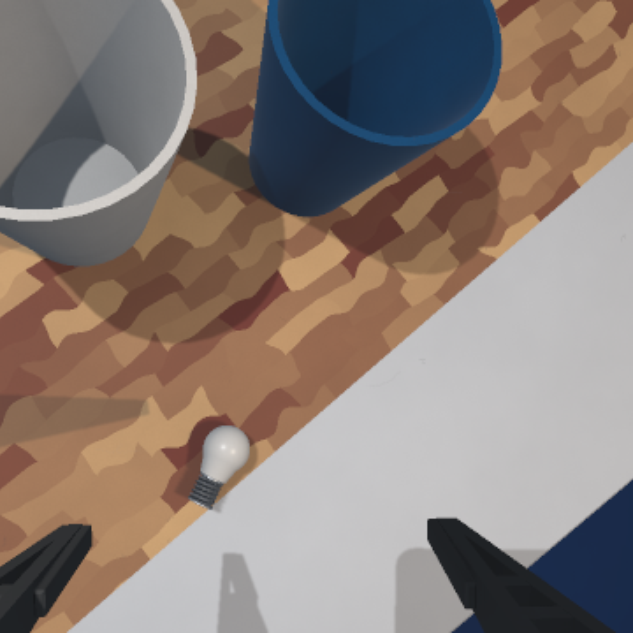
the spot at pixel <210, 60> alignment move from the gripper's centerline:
left 0.029 meters; up 0.160 meters
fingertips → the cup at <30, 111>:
0.191 meters
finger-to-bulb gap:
0.111 meters
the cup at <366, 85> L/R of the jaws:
right
